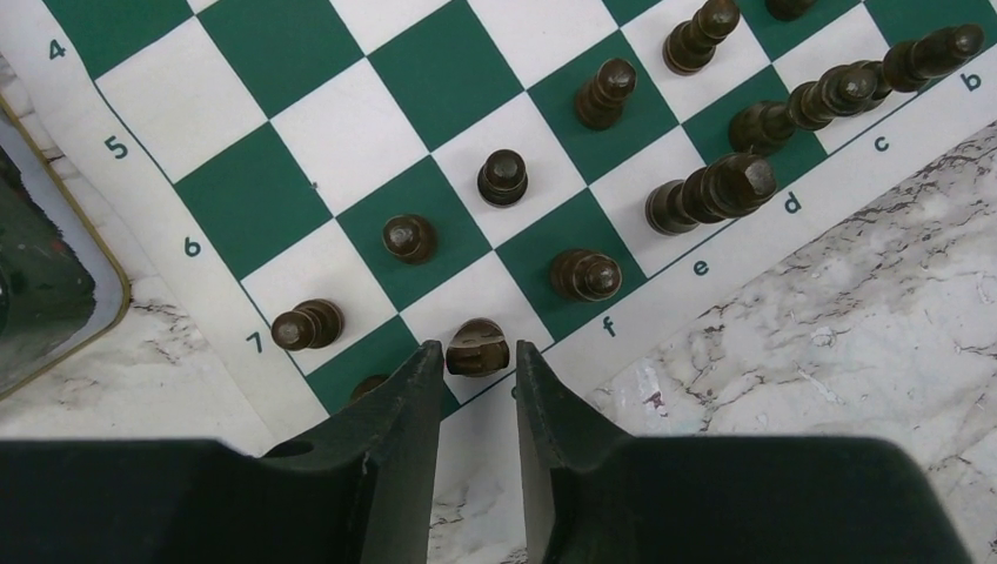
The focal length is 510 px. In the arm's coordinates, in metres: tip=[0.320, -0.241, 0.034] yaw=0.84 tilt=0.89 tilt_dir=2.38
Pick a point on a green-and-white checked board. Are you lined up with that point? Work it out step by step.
Green-and-white checked board: at (268, 122)
Where the gripper would land if lowered straight down: (478, 352)
Error right in the picture ≈ -0.067 m
Error up in the picture ≈ 0.072 m
Picture right, in the arm's axes = (cos(yaw), sin(yaw)) = (cos(0.84), sin(0.84)) = (0.667, 0.745)
Picture up, in the arm's axes = (-sin(yaw), cos(yaw)) = (-0.745, 0.667)
Move = error right × picture right + error up × picture up = -0.067 × (0.667, 0.745) + 0.072 × (-0.745, 0.667) = (-0.098, -0.002) m
Goal = tip + move = (0.320, -0.241) + (-0.098, -0.002) = (0.222, -0.243) m
Distance to move = √((-0.098)² + (-0.002)²) = 0.098 m
Lined up (within 0.02 m)? 0.098 ≥ 0.02, so no
